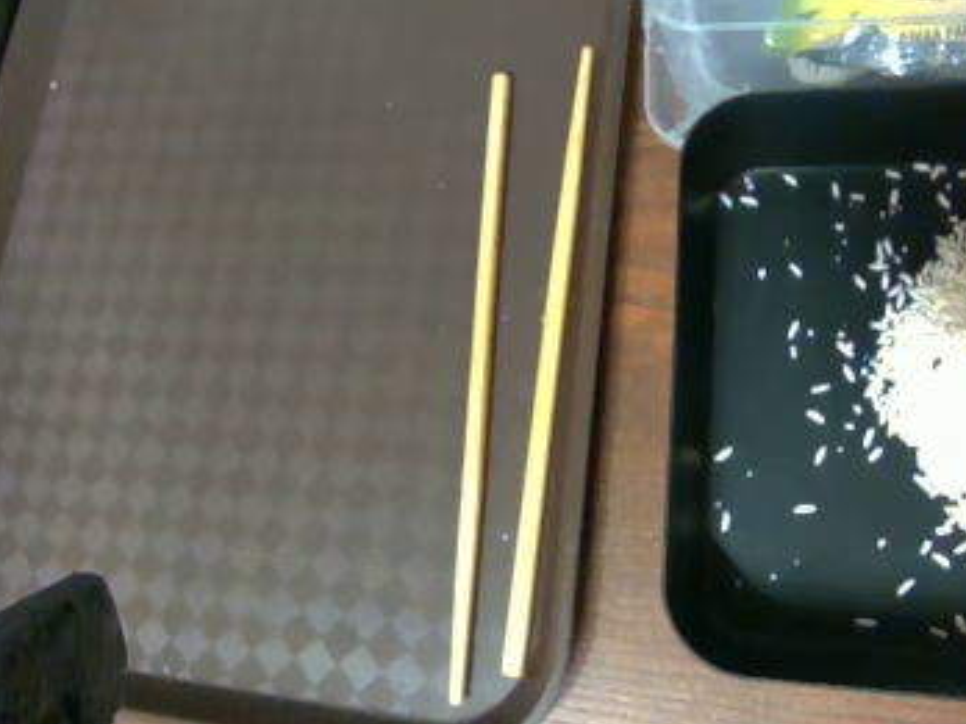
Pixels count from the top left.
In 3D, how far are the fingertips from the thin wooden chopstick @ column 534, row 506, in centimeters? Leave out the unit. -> 22.5
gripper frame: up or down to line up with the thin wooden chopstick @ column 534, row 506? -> down
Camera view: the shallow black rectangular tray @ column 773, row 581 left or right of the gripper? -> right
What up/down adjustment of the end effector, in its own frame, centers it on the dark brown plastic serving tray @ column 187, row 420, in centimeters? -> down 11.4
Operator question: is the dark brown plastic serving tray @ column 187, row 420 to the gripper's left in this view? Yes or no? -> Yes.
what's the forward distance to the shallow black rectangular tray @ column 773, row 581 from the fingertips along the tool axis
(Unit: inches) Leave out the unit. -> 6.5
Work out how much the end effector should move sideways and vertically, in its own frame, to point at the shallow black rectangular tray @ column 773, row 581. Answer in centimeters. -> right 7.2 / down 12.8
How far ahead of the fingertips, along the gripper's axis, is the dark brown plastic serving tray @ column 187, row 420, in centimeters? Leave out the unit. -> 24.6
